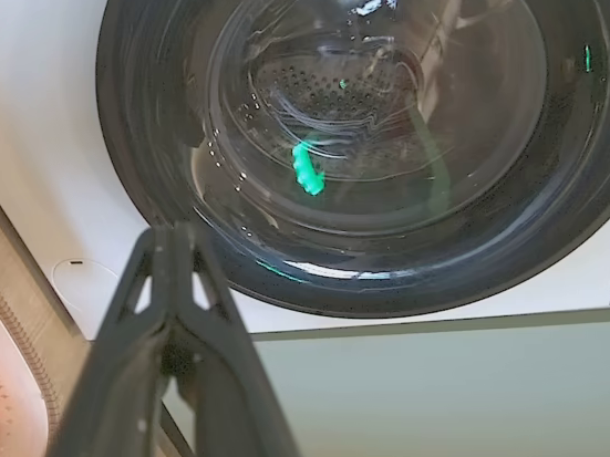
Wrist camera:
extra depth of the spot at pixel (x=578, y=213) over the spot at pixel (x=406, y=1) ... 7.9 cm.
estimated depth of the spot at pixel (x=454, y=385) ... 81.3 cm.
the spot at pixel (x=430, y=148) distance from lens ... 55.2 cm.
the spot at pixel (x=48, y=266) camera range ... 69.1 cm.
estimated depth of the spot at pixel (x=559, y=255) ... 57.0 cm.
